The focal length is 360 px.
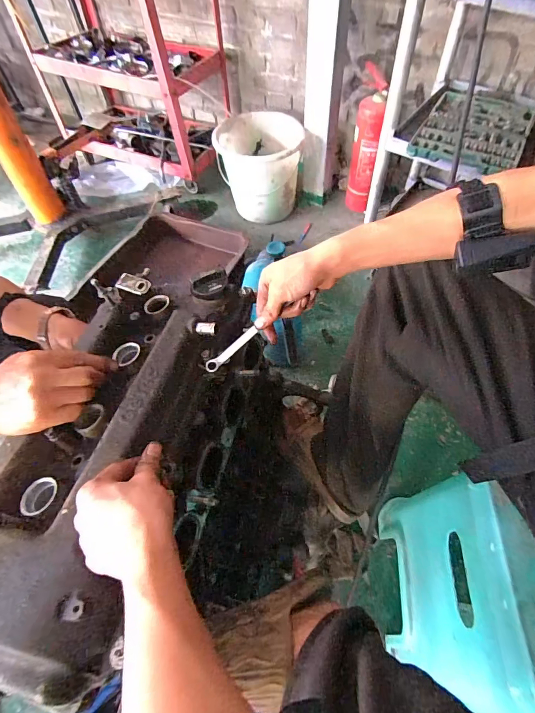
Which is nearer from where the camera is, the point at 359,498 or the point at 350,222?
the point at 359,498

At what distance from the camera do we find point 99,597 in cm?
32.1

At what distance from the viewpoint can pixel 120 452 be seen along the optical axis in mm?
376

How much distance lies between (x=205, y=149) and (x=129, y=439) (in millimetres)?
1641

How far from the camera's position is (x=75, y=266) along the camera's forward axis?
1.45 meters

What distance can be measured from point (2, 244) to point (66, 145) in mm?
466

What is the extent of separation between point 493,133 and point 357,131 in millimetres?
526

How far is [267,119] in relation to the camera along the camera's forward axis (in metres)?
1.45

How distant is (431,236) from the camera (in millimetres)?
375

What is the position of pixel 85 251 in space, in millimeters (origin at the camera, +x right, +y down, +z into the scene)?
(-715, -419, 1481)

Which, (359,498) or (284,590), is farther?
(359,498)

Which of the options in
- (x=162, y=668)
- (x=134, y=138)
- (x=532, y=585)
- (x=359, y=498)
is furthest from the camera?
(x=134, y=138)

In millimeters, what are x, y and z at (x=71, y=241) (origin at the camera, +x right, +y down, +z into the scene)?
(-768, -460, 1482)

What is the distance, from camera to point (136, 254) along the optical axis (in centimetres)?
134.4

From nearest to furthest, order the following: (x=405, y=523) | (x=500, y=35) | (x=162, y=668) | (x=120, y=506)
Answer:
1. (x=162, y=668)
2. (x=120, y=506)
3. (x=405, y=523)
4. (x=500, y=35)

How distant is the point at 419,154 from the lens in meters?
0.95

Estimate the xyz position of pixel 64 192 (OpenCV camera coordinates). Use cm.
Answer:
(-77.6, -63.3, 144.3)

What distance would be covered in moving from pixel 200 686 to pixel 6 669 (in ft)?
0.75

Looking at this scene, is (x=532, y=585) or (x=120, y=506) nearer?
(x=120, y=506)

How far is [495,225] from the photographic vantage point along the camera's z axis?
346 mm

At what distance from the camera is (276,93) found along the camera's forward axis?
5.214 ft

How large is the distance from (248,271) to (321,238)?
1.415ft

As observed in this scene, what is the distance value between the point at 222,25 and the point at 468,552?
199.1cm
